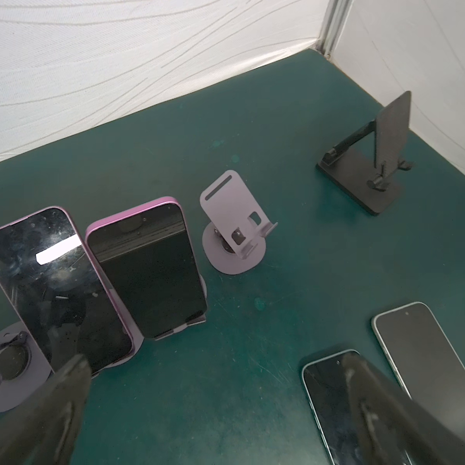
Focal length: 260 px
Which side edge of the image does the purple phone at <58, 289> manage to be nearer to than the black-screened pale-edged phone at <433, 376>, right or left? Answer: Left
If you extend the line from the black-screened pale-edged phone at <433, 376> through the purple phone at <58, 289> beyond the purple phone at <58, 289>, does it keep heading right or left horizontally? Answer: Left
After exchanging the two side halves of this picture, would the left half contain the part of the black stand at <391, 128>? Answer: Yes
